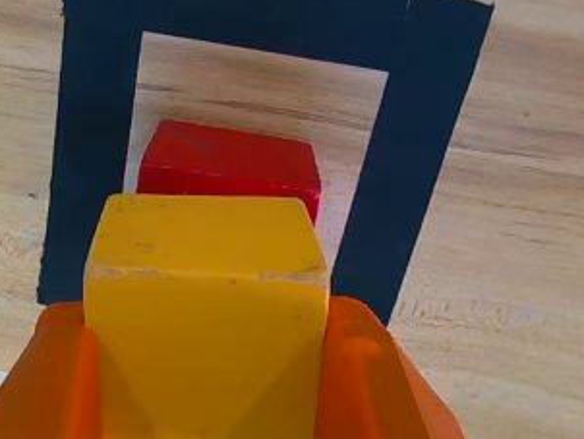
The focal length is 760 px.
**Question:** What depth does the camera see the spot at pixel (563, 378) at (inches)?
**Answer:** Looks like 9.2 in.

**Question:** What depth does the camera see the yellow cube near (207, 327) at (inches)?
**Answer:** Looks like 5.0 in.

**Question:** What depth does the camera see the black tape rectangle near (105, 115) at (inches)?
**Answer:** Looks like 7.8 in.

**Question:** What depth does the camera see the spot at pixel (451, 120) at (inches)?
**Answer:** Looks like 8.0 in.

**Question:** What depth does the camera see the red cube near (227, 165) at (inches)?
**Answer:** Looks like 6.8 in.

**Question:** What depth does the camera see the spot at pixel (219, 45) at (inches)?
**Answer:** Looks like 7.6 in.

